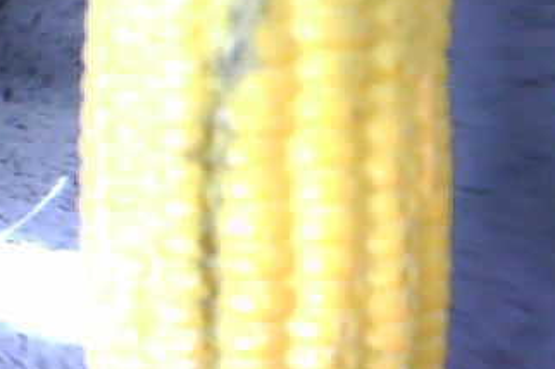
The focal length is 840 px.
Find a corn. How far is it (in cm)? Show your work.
Pixel: (266, 204)
Edge pixels: (90, 281), (447, 281)
Apparent size = 447 - 90 = 357 px
Physical size ≈ 3.8 cm
Depth = focal length * physical size / apparent size = 840 * 3.8 / 357 = 8.9 cm
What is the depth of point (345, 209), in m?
0.083
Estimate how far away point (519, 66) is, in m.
0.184
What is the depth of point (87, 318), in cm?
9.1
